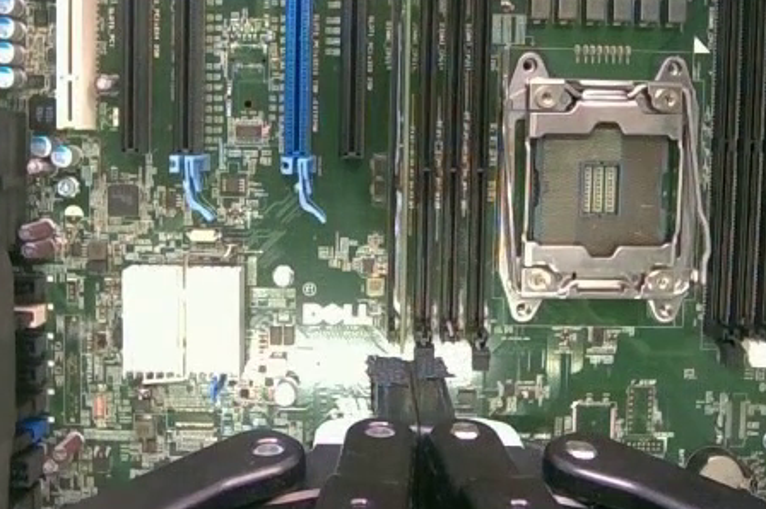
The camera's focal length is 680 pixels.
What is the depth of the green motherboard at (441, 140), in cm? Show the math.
Physical span ≈ 25.8 cm
Endpoints: (52, 142), (726, 139)
Span in pixels = √((726 − 52)² + (142 − 139)²) = 674 px
Distance from the camera = focal length × physical span / span in pixels = 680 × 25.8 / 674 = 26.0 cm
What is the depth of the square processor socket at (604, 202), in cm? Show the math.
Physical span ≈ 8.3 cm
Endpoints: (604, 81), (604, 298)
Span in pixels = 298 − 81 = 217 px
Distance from the camera = focal length × physical span / span in pixels = 680 × 8.3 / 217 = 26.0 cm
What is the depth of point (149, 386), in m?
0.261
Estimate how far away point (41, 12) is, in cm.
25.4
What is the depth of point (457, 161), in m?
0.258
